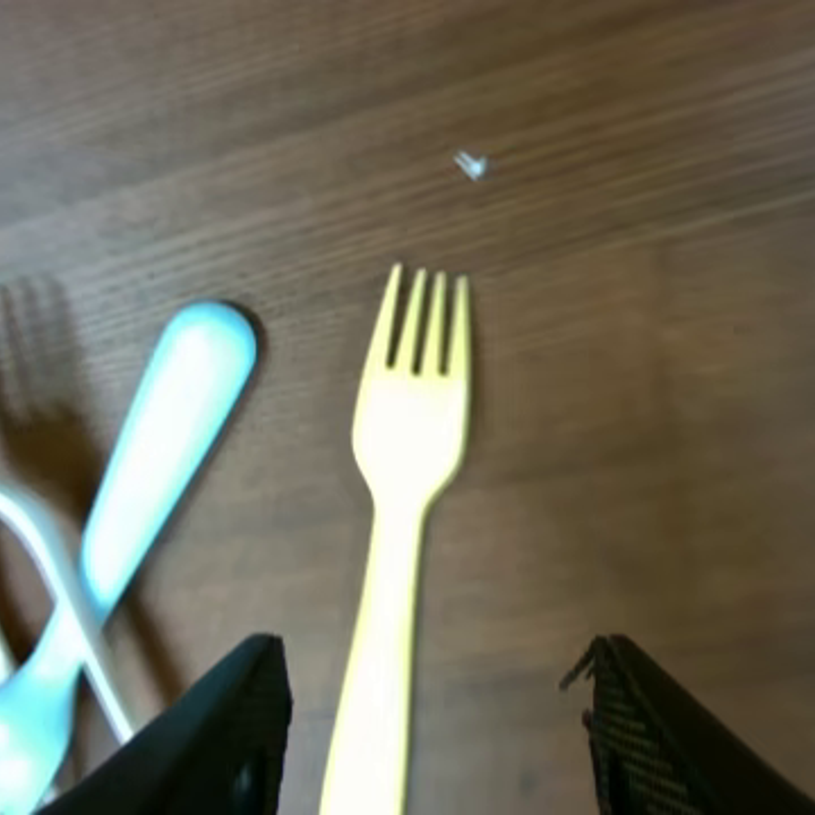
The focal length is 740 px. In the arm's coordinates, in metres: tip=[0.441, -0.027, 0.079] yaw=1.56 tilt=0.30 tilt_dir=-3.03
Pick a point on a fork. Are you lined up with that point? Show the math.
Fork: at (410, 415)
Going straight down, the gripper lands at: (456, 484)
Gap right in the image ≈ -0.011 m
Gap up in the image ≈ 0.019 m
Image right, in the arm's axes = (cos(yaw), sin(yaw)) = (cos(1.56), sin(1.56)) = (0.011, 1.000)
Image up, in the arm's axes = (-sin(yaw), cos(yaw)) = (-1.000, 0.011)
Move = gap right * image right + gap up * image up = -0.011 * (0.011, 1.000) + 0.019 * (-1.000, 0.011) = (-0.019, -0.011) m
Target = tip + move = (0.441, -0.027) + (-0.019, -0.011) = (0.422, -0.038) m
Length of the move = sqrt((-0.019)^2 + (-0.011)^2) = 0.022 m
Lined up (within 0.02 m)? 0.022 >= 0.02, so no
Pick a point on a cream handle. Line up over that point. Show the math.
Cream handle: at (365, 777)
Going straight down, the gripper lands at: (456, 484)
Gap right in the image ≈ -0.023 m
Gap up in the image ≈ -0.080 m
Image right, in the arm's axes = (cos(yaw), sin(yaw)) = (cos(1.56), sin(1.56)) = (0.011, 1.000)
Image up, in the arm's axes = (-sin(yaw), cos(yaw)) = (-1.000, 0.011)
Move = gap right * image right + gap up * image up = -0.023 * (0.011, 1.000) + (-0.080) * (-1.000, 0.011) = (0.080, -0.024) m
Target = tip + move = (0.441, -0.027) + (0.080, -0.024) = (0.521, -0.051) m
Length of the move = sqrt(0.080^2 + (-0.024)^2) = 0.084 m
Lined up before the move (within 0.02 m)? 0.084 >= 0.02, so no
